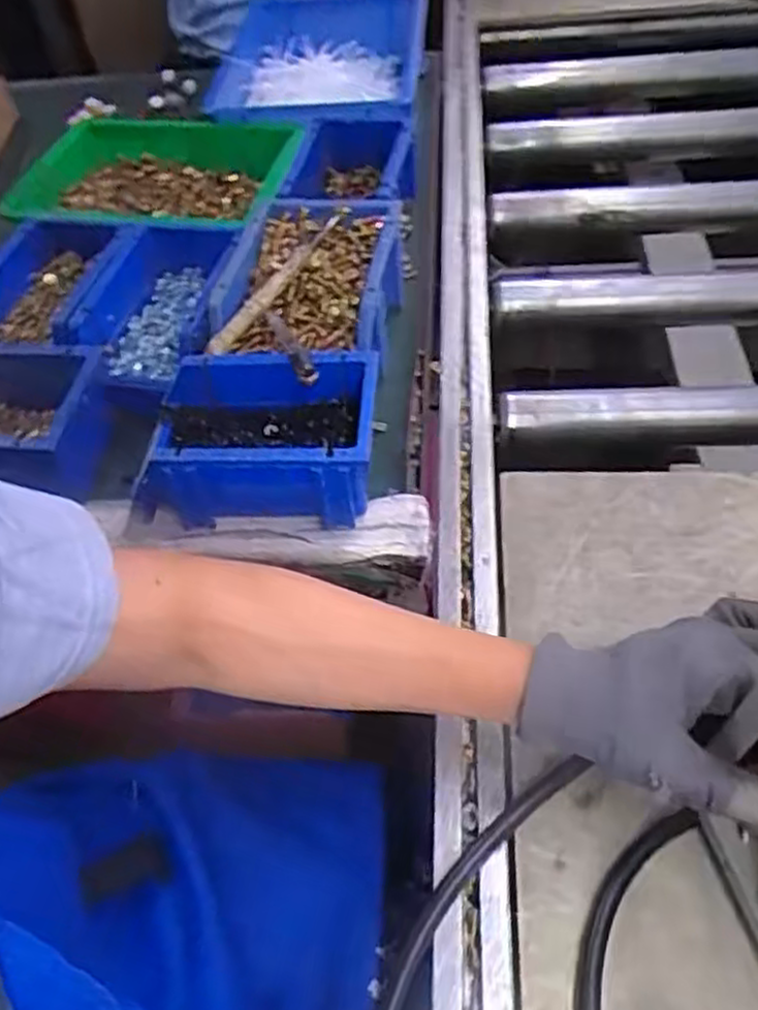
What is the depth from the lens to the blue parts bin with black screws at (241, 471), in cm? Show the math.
Edge pixels: (152, 439), (372, 439)
True size across the view ≈ 15.0 cm
Size in pixels = 372 - 152 = 220 px
Focal length ≈ 770 px
Distance = focal length · true size / size in pixels = 770 · 15.0 / 220 = 52.5 cm
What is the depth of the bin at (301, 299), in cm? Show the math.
Edge pixels: (213, 289), (400, 289)
True size across the view ≈ 14.8 cm
Size in pixels = 400 - 213 = 187 px
Distance = focal length · true size / size in pixels = 770 · 14.8 / 187 = 60.9 cm
